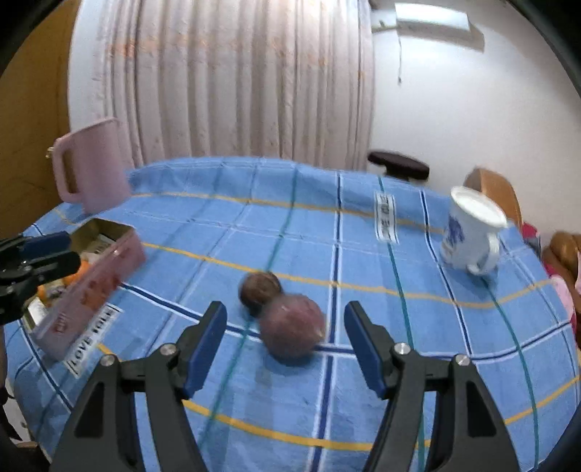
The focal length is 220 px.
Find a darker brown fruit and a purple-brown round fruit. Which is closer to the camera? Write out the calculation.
Darker brown fruit: at (260, 291), depth: about 19.4 cm
Purple-brown round fruit: at (292, 332), depth: about 14.5 cm
Comparison: 14.5 < 19.4
Closer to the camera: purple-brown round fruit
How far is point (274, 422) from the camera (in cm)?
11.8
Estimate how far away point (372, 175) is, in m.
0.370
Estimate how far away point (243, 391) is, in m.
0.139
